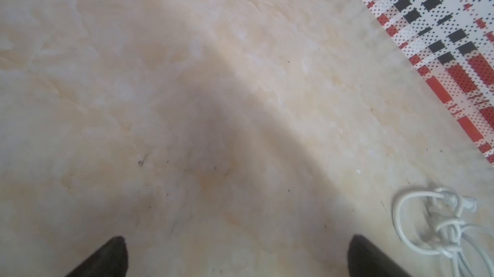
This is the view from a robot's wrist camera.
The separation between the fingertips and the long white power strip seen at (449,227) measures 31.9 cm.
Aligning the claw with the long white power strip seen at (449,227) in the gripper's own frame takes 25.7 cm right and 14.2 cm down.
